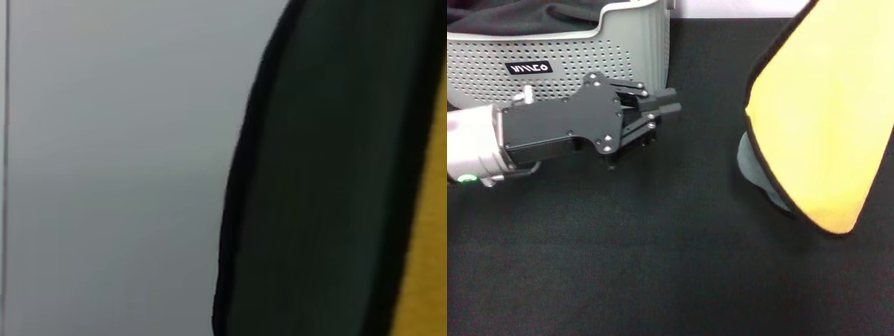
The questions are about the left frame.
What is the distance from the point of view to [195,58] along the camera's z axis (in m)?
0.847

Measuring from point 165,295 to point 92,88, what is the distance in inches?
9.15

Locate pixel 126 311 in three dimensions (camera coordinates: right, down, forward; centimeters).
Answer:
(-10.2, 15.1, 84.2)

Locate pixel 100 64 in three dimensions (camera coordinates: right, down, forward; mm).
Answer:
(-131, -110, 852)

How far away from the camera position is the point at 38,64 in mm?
855

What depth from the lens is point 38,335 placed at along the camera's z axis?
2.777 ft

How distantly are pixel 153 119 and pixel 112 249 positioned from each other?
5.69 inches

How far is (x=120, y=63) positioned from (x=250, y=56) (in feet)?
0.448

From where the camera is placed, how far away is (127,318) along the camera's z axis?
84.2 cm

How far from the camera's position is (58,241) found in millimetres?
849

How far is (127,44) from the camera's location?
33.53 inches

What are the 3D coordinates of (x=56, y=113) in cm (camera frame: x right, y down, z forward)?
(-17.8, -5.8, 85.3)

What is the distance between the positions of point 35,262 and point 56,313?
0.196 feet

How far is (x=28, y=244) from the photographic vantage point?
85.0cm

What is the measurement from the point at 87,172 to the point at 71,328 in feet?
0.551

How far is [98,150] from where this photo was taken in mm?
850

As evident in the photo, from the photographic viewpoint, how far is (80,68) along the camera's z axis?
0.853 metres

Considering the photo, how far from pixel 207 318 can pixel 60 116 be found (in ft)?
0.866
